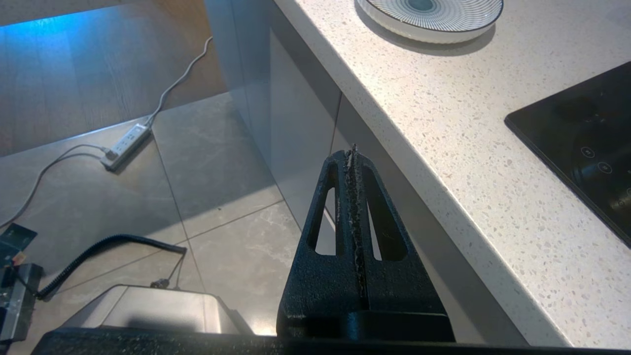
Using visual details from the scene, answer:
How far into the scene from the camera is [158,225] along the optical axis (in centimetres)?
111.7

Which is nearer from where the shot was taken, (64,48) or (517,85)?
(517,85)

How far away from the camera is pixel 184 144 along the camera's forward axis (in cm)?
130.5

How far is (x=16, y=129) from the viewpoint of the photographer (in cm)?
128.7

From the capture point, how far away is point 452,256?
1.100 ft

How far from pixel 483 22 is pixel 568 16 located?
18.2cm

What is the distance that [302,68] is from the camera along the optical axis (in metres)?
0.515

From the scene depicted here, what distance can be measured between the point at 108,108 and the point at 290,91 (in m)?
1.141

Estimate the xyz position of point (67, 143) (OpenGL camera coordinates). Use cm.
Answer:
(-98.3, 13.8, -126.5)

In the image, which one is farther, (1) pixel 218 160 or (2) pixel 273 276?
(1) pixel 218 160

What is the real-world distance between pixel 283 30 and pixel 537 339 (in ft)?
1.719

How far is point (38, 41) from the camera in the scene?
158.0 cm

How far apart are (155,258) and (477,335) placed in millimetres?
1007

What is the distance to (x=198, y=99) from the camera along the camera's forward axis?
1444 mm

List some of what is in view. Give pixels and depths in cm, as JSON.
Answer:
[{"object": "striped plate", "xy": [433, 17], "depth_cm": 38.2}, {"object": "black cooktop", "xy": [582, 142], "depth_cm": 30.3}]

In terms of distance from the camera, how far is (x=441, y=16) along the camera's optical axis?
0.382m

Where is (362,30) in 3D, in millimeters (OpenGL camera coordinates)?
(58, 176, -378)

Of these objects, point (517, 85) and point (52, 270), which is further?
point (52, 270)
